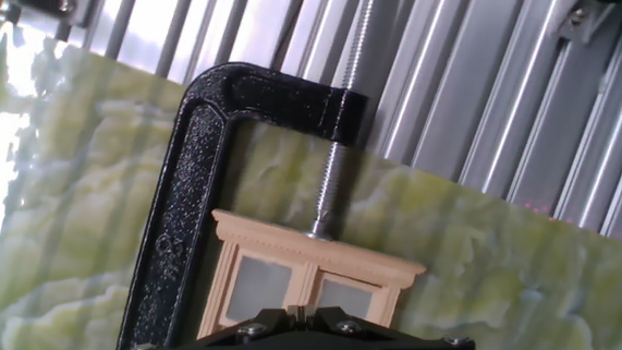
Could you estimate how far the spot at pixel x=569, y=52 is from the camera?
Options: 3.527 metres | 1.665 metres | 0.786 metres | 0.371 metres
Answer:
0.371 metres
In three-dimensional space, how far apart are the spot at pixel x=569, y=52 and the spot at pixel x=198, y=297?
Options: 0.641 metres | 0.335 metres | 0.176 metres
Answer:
0.335 metres
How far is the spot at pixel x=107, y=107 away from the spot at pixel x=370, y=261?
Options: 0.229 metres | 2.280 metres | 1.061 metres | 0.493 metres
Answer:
0.229 metres
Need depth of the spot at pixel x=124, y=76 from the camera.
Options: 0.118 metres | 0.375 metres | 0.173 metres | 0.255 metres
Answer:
0.375 metres
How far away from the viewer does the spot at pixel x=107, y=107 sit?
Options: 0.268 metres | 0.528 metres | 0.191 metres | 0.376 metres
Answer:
0.376 metres
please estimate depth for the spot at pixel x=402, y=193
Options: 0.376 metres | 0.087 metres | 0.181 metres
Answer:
0.376 metres
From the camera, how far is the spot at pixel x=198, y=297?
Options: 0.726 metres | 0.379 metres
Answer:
0.379 metres
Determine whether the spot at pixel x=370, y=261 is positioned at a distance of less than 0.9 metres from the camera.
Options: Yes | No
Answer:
Yes
